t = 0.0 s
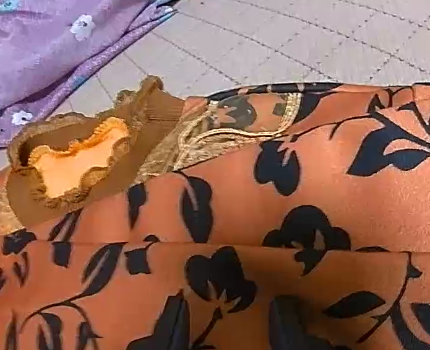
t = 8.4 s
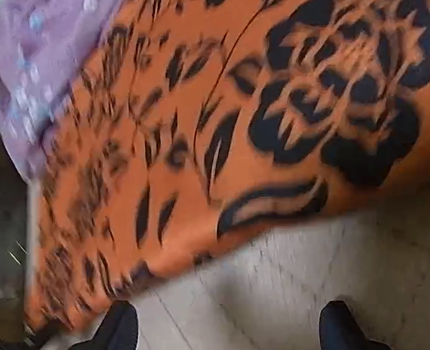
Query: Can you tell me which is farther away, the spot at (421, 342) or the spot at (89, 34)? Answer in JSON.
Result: {"value": "spot at (89, 34)"}
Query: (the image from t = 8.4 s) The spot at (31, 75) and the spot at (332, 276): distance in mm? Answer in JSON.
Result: {"value_mm": 558}
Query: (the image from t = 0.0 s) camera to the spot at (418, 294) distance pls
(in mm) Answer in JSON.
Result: {"value_mm": 96}
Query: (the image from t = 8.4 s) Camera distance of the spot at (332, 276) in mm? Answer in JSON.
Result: {"value_mm": 121}
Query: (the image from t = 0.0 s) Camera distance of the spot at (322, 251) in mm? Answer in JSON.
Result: {"value_mm": 117}
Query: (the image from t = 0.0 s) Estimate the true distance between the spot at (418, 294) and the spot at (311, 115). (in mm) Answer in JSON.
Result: {"value_mm": 91}
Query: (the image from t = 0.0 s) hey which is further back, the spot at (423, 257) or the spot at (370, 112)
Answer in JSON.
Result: {"value": "spot at (370, 112)"}
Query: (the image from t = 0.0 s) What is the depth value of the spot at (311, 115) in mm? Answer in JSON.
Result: {"value_mm": 161}
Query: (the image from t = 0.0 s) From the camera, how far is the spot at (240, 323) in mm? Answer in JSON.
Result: {"value_mm": 116}
